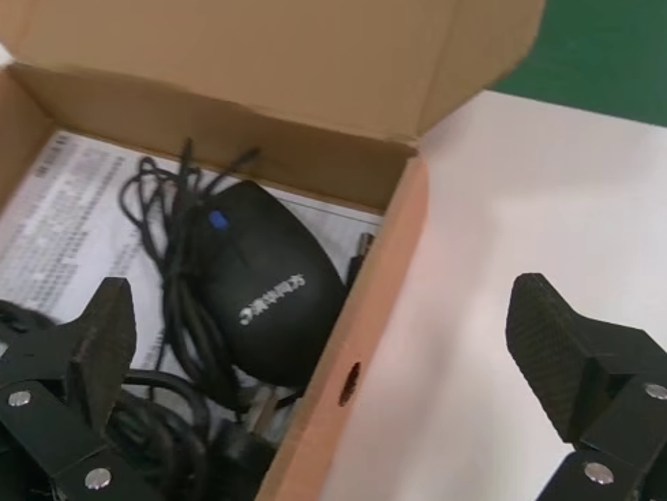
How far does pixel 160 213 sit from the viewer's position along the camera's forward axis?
1.032 ft

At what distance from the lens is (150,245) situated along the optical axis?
0.301m

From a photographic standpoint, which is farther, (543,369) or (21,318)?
(21,318)

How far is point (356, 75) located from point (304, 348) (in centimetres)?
12.0

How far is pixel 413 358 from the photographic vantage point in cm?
26.8

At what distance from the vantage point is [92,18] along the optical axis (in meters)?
0.305

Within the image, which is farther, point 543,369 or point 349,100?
point 349,100

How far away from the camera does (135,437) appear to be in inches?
9.10

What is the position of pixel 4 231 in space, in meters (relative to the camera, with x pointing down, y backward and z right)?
(-0.011, -0.336, -0.194)

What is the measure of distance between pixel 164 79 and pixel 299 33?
0.232ft

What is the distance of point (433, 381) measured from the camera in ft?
0.862

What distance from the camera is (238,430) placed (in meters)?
0.232

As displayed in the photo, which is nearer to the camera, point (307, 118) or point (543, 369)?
point (543, 369)

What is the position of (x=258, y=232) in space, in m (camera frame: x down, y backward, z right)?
(-0.008, -0.262, -0.034)

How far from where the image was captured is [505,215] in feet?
0.940

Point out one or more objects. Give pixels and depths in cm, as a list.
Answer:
- black mouse (269,284): 24.7 cm

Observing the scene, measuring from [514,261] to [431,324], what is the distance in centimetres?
4.7

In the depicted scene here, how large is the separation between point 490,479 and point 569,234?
0.114 meters
